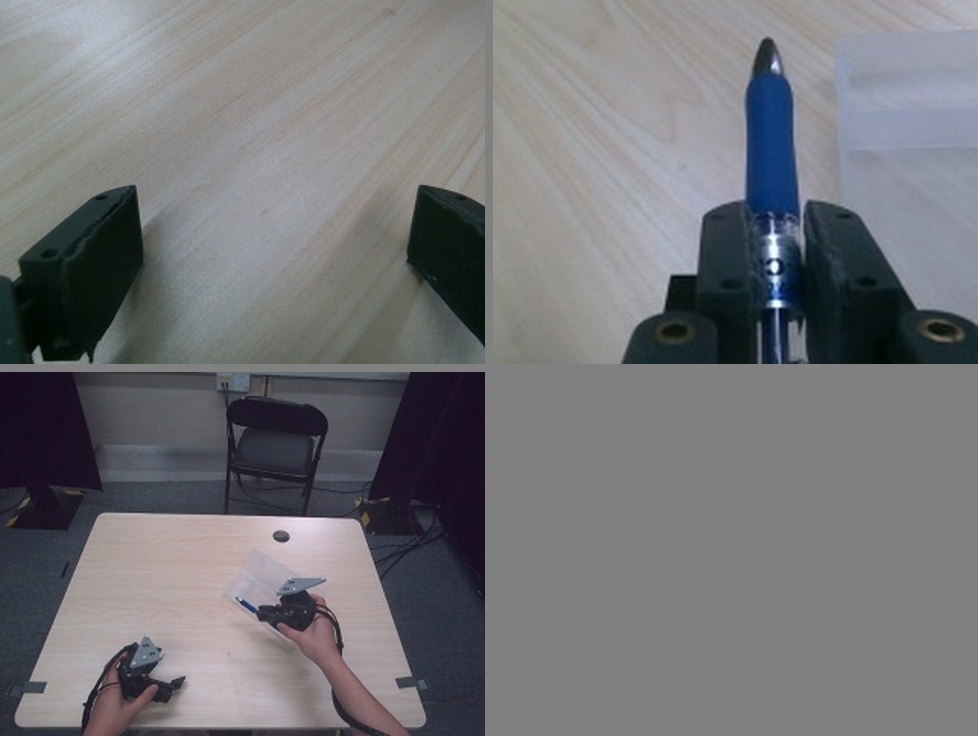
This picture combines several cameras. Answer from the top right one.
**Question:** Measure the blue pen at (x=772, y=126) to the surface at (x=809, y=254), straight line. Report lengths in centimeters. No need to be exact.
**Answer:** 3

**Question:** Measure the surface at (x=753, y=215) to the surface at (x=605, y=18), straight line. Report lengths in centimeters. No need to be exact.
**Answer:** 21

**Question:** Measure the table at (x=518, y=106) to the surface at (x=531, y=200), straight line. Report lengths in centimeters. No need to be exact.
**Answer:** 6

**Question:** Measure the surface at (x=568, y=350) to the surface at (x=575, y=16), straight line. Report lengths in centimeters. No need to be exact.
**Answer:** 18

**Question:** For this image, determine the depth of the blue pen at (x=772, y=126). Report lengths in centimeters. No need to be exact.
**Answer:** 11

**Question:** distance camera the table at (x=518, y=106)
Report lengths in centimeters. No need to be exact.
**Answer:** 25

